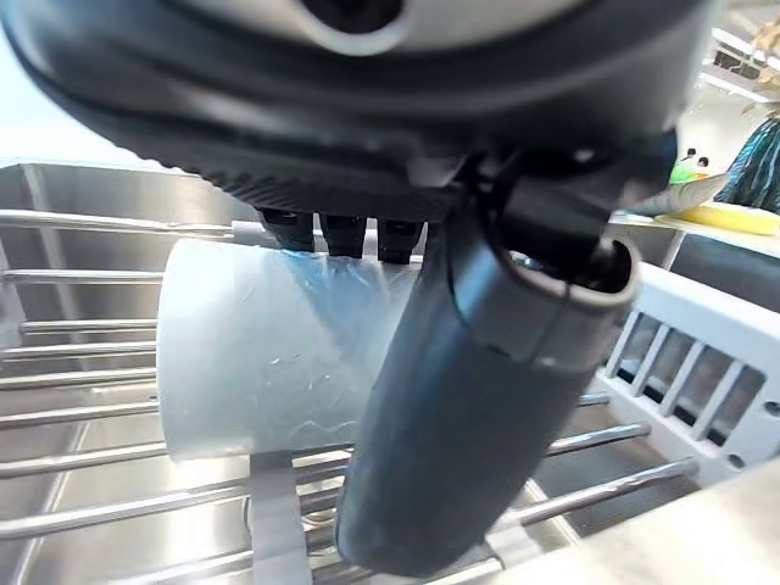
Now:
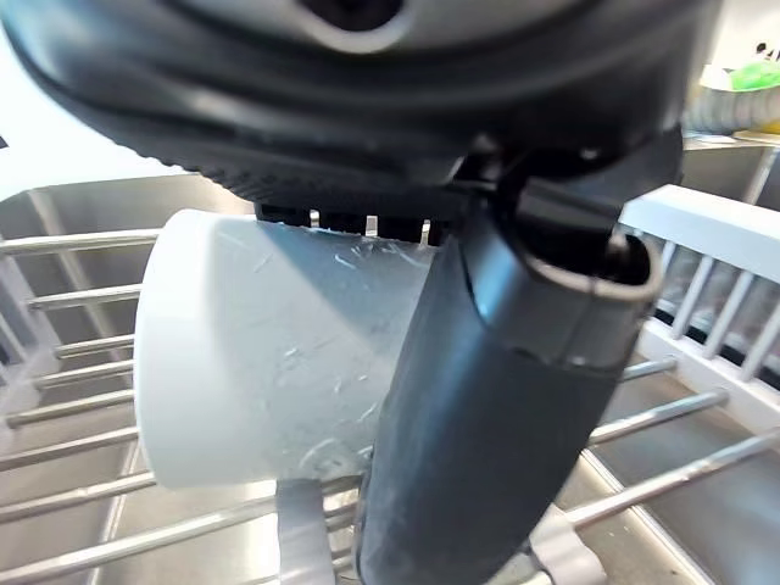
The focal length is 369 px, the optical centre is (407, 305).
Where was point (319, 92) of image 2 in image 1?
on the gripper
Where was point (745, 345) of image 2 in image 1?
[663, 387]
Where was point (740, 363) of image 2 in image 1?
[659, 401]
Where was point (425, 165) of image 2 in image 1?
on the gripper
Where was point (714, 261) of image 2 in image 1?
[640, 314]
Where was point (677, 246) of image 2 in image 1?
hidden
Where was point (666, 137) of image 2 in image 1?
on the gripper
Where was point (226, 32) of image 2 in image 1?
on the gripper
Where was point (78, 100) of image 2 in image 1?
on the gripper
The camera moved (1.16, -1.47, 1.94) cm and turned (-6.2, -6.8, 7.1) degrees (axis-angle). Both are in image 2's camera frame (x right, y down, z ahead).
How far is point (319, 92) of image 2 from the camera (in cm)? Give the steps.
Match in image 1: it moves with the camera, so can't triangulate
Estimated depth ≈ 4.5 cm
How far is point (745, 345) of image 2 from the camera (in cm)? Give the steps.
Match in image 1: (663, 387)
Lens distortion: small
With the camera's turn undone = (663, 387) rotated by (6.2, 6.8, -7.1) degrees = (736, 314)
Shift in y = 314 - 345 = -31 px
Pixels from centre = 314 - 305 = 9 px
Depth = (focal length * move down - pixels from centre * move ahead) / shift = (369 * (-1.47) - 9 * 1.94) / (-31) = (-542.43 - 17.46) / (-31) = -559.89 / (-31) = 18.1 cm
